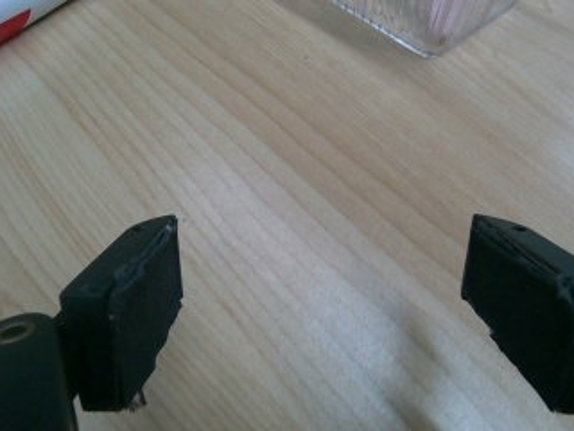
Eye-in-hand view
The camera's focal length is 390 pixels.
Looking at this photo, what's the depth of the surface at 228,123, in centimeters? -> Its depth is about 17.2 cm.
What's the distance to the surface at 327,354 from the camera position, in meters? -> Its depth is about 0.122 m.
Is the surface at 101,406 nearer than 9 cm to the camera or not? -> Yep.
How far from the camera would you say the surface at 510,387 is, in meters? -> It's 0.116 m away.
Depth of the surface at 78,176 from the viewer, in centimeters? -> Close to 15.9 cm.
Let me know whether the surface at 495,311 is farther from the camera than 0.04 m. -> Yep.
